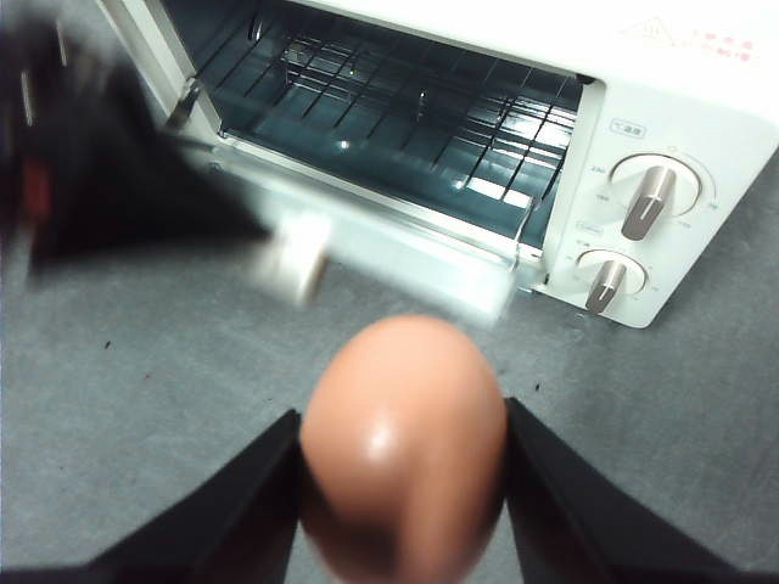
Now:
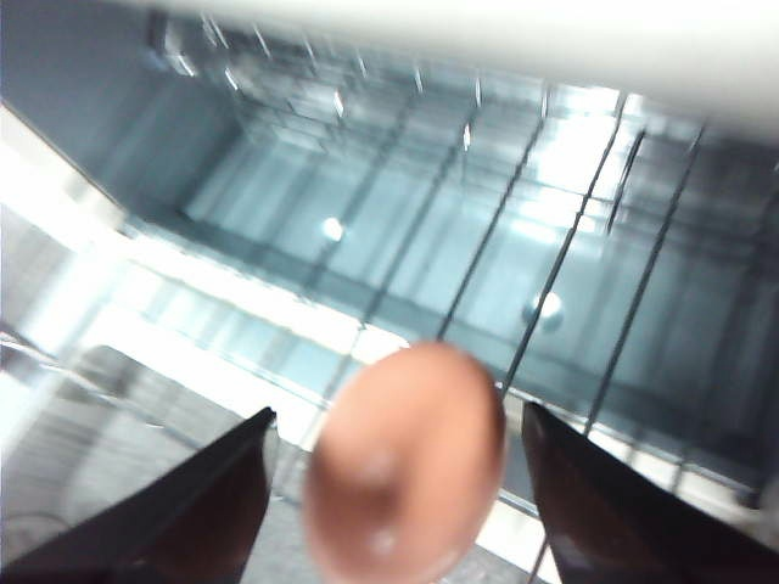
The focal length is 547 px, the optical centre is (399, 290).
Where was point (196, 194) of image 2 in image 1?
[259, 122]
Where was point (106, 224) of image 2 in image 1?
[215, 131]
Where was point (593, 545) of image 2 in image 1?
on the gripper
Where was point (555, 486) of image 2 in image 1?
on the gripper
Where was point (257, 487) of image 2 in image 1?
on the gripper
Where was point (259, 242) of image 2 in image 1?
[299, 154]
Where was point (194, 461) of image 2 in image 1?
on the gripper
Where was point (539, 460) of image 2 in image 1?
on the gripper
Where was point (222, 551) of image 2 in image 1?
on the gripper
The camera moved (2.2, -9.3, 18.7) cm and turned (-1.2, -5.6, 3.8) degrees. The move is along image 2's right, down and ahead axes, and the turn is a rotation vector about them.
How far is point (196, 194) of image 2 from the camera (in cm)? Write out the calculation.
In image 1: (259, 122)
Lens distortion: small
Without the rotation = (259, 122) rotated by (1.2, 5.6, -3.8) degrees = (303, 121)
Shift in x = 303 - 196 = 107 px
Pixels from centre = 303 - 399 = -96 px
Depth = (focal length · move right - pixels from centre · move ahead) / shift = (547 · 2.2 - (-96) · 18.7) / 107 = (1203.4 - (-1795.2)) / 107 = 2998.6 / 107 = 28.0 cm
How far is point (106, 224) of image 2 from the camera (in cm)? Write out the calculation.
In image 1: (215, 131)
Lens distortion: small
Without the rotation = (215, 131) rotated by (1.2, 5.6, -3.8) degrees = (262, 134)
Shift in x = 262 - 106 = 156 px
Pixels from centre = 262 - 399 = -137 px
Depth = (focal length · move right - pixels from centre · move ahead) / shift = (547 · 2.2 - (-137) · 18.7) / 156 = (1203.4 - (-2561.9)) / 156 = 3765.3 / 156 = 24.1 cm
